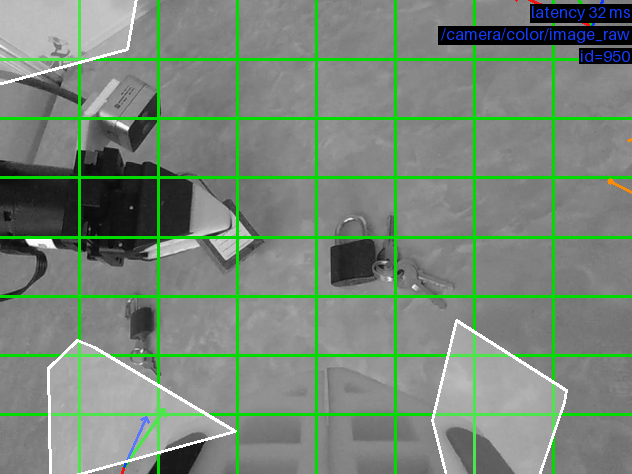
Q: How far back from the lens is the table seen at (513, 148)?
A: roughly 0.244 m
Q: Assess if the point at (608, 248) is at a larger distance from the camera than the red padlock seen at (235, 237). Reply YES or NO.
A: NO
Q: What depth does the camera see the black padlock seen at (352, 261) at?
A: roughly 0.264 m
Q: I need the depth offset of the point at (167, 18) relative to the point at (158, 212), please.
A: roughly 0.322 m
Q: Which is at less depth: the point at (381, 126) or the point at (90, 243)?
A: the point at (90, 243)
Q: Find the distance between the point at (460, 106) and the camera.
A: roughly 0.273 m
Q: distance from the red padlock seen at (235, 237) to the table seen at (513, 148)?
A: roughly 0.202 m
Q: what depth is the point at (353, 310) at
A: roughly 0.265 m
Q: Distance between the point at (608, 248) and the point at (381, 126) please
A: roughly 0.173 m
